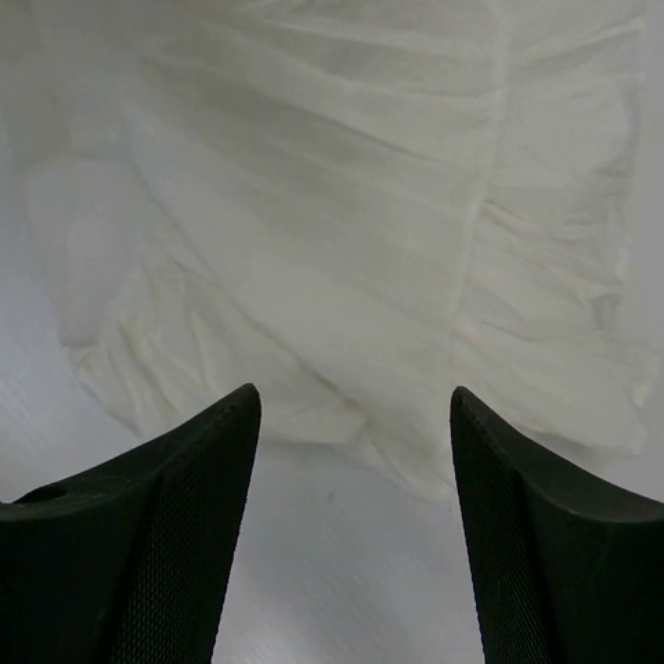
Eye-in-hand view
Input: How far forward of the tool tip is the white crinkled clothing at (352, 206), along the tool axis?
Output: approx. 168 mm
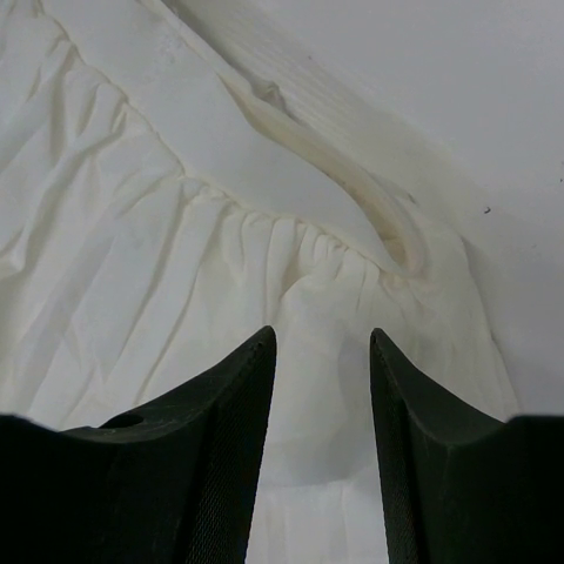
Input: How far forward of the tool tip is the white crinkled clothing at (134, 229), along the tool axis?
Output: approx. 56 mm
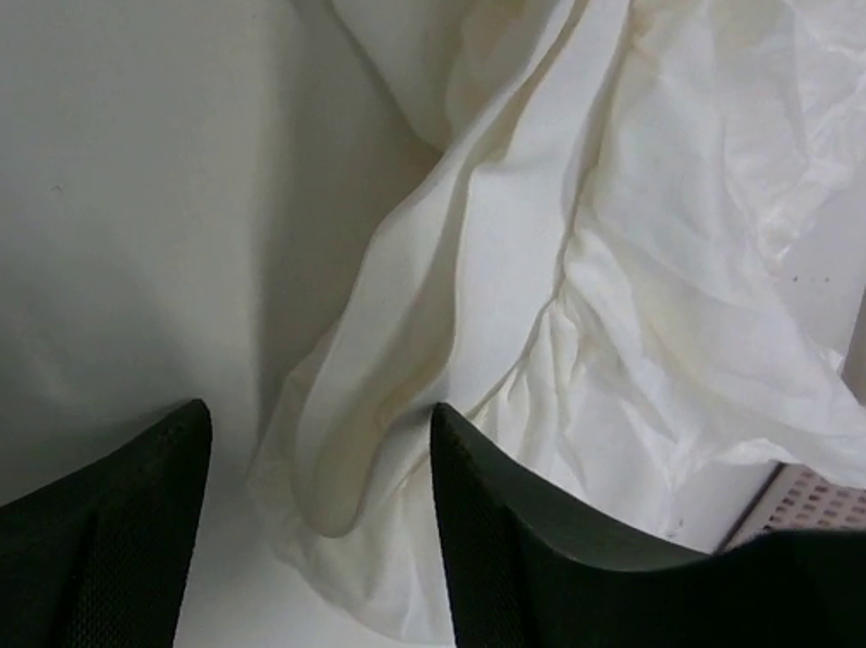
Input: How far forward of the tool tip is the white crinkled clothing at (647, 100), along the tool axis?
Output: approx. 49 mm
